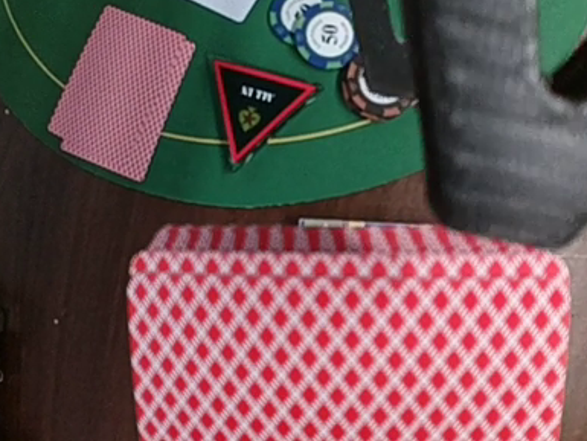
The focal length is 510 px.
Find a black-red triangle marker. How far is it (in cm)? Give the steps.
Location: (259, 99)
Endpoints: (246, 158), (268, 73)
Size in pixels = sqrt((268 - 246)**2 + (158 - 73)**2) = 88 px
True size ~ 4.9 cm
Distance = focal length * true size / size in pixels = 510 * 4.9 / 88 = 28.4 cm
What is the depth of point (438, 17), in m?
0.036
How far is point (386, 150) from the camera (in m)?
0.284
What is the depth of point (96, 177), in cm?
29.3
